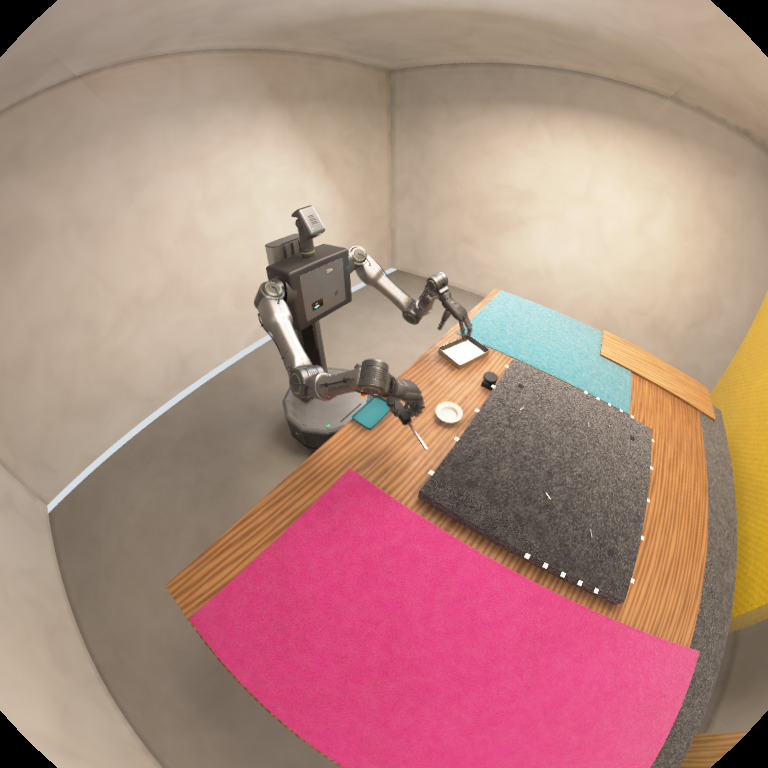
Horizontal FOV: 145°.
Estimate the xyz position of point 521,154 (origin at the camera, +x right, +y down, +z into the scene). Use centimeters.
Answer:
(136.0, -227.0, 218.5)

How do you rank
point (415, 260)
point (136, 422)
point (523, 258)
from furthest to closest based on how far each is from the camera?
point (415, 260), point (523, 258), point (136, 422)

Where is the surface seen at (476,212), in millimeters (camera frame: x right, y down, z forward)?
(1028, -1906, 2900)

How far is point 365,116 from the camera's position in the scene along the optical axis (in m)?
2.42

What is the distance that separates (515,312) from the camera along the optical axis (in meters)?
1.80

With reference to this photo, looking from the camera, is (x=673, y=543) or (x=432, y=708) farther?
(x=673, y=543)

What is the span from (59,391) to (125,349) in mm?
672

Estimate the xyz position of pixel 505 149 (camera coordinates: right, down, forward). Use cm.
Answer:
(122.3, -236.1, 224.6)

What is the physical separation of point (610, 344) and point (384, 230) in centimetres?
308.6

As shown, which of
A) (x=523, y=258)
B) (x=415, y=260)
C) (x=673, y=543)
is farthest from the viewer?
(x=415, y=260)

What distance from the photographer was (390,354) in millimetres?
2656

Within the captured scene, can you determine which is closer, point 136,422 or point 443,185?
point 136,422

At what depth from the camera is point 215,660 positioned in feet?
3.00

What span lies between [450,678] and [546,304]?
11.230 feet

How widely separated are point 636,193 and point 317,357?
3123 millimetres

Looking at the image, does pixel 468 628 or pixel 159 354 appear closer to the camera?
pixel 468 628

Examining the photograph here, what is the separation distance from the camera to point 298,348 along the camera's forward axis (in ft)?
3.42

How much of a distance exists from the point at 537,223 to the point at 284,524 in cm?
329.1

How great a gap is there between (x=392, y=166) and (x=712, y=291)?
3.88m

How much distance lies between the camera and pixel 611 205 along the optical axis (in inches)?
75.87

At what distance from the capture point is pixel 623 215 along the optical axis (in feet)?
6.23

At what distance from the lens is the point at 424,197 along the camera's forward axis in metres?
3.16

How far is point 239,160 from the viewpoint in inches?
70.57
